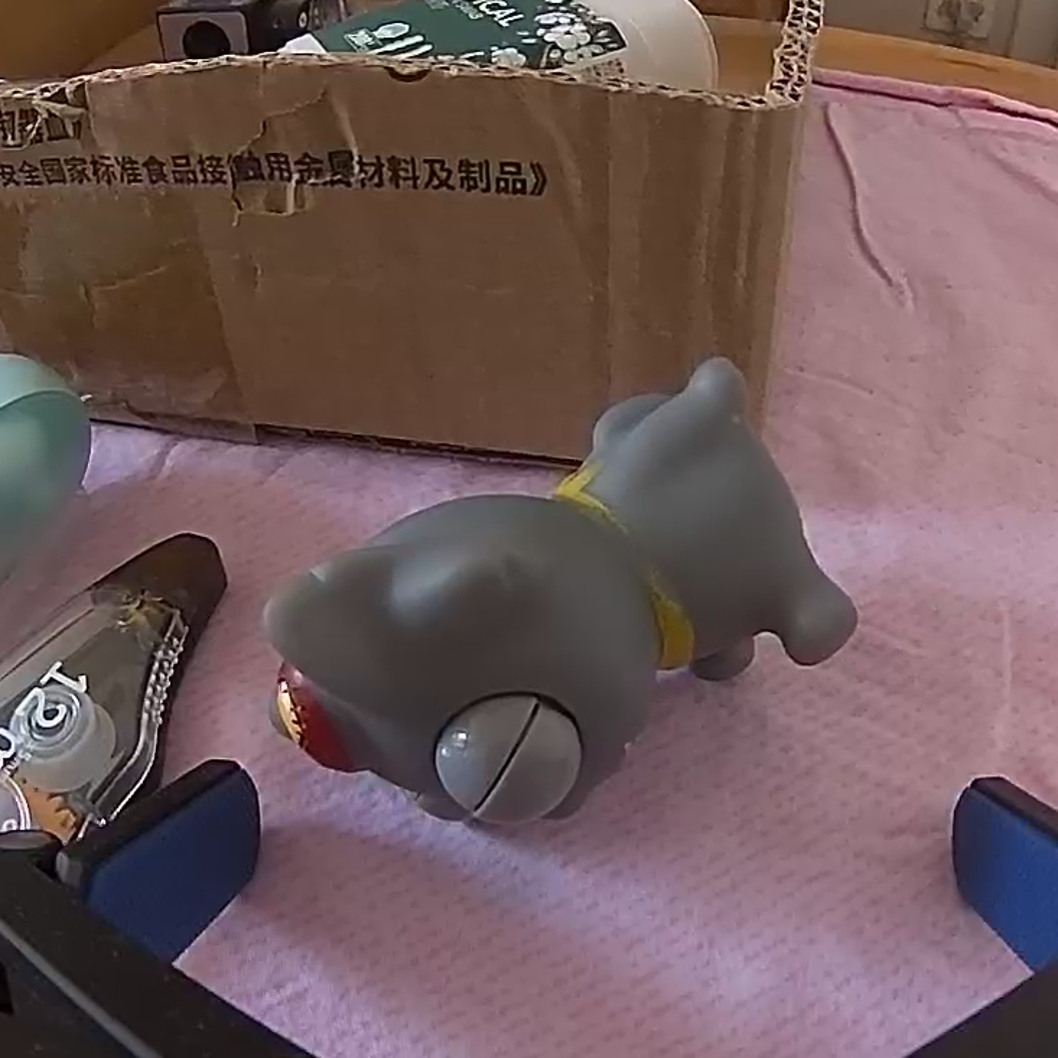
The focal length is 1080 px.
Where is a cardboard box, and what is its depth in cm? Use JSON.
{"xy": [440, 256], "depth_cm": 16.6}
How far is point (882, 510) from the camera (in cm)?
19.6
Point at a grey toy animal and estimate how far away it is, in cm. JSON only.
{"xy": [481, 653], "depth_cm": 10.4}
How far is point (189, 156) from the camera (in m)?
0.158
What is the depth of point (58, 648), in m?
0.158
